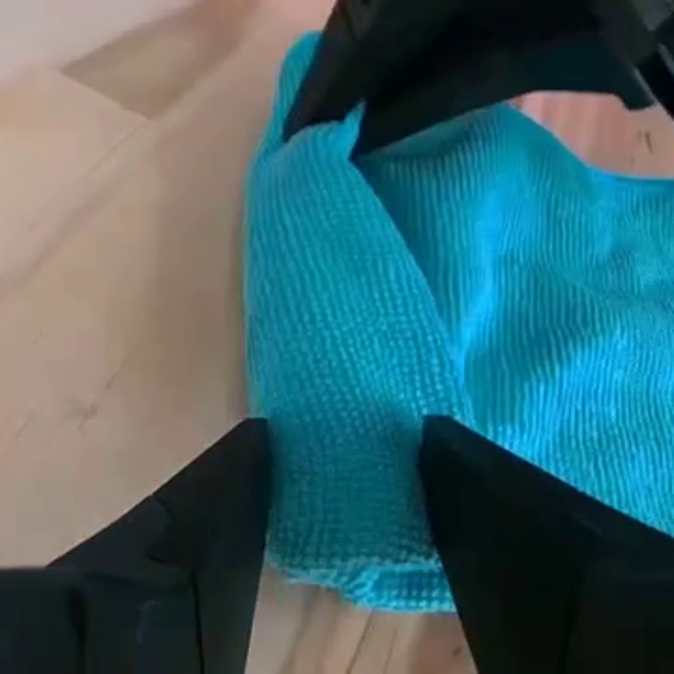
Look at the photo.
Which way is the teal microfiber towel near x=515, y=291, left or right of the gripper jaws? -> right
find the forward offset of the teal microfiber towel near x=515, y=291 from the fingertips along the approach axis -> Close to 52 millimeters.
